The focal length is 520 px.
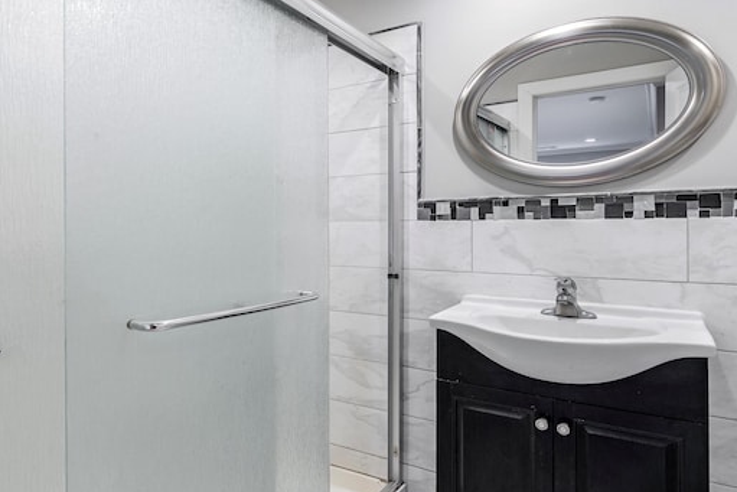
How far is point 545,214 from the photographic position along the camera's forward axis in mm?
1757

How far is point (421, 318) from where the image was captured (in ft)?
6.56

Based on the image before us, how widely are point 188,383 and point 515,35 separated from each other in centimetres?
152

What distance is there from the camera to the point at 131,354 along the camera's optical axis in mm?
1037

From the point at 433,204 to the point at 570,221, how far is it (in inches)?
19.2

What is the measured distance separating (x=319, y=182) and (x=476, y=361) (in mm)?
718

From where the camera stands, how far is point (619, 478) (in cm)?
132

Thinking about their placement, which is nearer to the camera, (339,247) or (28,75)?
(28,75)

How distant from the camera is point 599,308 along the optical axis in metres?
1.67

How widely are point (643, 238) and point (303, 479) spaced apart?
1265 millimetres

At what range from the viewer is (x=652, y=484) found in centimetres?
129

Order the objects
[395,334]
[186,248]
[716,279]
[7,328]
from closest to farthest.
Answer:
[7,328] < [186,248] < [716,279] < [395,334]

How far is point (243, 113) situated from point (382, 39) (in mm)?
988

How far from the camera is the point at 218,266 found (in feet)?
4.04

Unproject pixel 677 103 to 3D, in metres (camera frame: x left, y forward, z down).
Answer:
(-0.91, 1.57, -0.42)

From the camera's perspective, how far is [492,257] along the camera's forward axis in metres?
1.84

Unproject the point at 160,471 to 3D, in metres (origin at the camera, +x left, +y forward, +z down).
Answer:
(0.45, 1.08, 0.48)

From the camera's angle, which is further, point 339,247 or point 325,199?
point 339,247

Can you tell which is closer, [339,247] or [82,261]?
[82,261]

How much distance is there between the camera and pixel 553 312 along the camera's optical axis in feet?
5.43

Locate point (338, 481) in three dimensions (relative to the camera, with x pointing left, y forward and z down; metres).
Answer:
(0.12, 2.04, 0.94)

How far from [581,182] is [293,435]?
3.92 ft

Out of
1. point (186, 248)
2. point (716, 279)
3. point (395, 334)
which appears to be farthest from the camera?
point (395, 334)
